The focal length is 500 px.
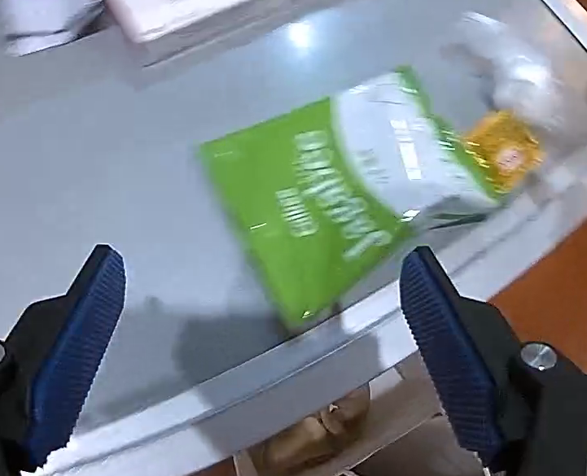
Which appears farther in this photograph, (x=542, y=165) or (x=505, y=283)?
(x=542, y=165)

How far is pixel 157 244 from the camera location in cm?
21.2

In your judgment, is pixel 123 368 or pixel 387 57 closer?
pixel 123 368

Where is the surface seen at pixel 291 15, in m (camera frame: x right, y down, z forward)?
(0.000, -0.124, 0.261)

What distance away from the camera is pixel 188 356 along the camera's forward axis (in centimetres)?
19.9

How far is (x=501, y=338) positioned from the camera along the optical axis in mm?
86

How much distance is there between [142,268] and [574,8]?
33.8cm

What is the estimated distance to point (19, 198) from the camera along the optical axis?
0.684 ft

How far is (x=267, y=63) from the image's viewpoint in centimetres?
24.9

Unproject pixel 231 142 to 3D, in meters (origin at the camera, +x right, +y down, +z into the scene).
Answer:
(-0.029, -0.044, 0.227)

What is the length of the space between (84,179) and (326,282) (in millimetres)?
119

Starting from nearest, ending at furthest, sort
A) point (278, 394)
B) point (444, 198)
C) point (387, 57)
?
point (278, 394) → point (444, 198) → point (387, 57)

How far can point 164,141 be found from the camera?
0.748 ft

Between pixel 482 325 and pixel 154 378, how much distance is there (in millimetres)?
145

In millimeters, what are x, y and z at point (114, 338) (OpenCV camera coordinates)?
(-73, 44, 197)

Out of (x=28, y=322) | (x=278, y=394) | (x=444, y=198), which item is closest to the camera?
(x=28, y=322)

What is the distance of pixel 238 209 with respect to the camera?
8.58 inches

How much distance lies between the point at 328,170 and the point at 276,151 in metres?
0.03

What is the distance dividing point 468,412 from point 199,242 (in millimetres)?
155

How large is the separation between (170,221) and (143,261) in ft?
0.07

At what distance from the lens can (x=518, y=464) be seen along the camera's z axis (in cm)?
6.2

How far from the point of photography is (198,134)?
231mm

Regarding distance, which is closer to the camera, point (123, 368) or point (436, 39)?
point (123, 368)
